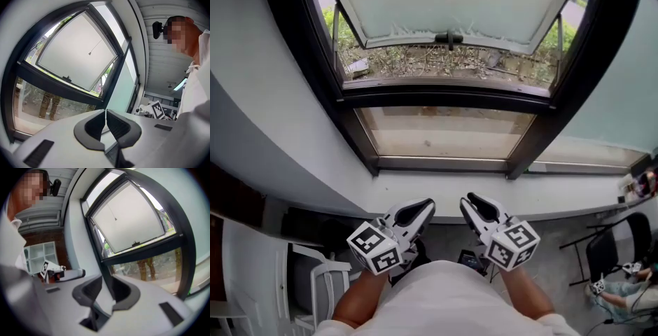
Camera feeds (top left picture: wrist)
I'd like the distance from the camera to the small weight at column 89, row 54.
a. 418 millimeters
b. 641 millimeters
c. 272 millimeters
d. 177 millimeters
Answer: b.
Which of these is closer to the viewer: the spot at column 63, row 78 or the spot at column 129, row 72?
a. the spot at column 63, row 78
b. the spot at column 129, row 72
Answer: a.
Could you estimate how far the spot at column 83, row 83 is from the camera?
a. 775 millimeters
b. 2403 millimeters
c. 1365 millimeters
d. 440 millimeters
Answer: a.
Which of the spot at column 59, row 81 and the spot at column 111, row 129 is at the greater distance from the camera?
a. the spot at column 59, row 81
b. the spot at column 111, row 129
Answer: a.
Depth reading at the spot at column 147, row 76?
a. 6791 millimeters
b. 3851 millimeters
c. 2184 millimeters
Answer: c.
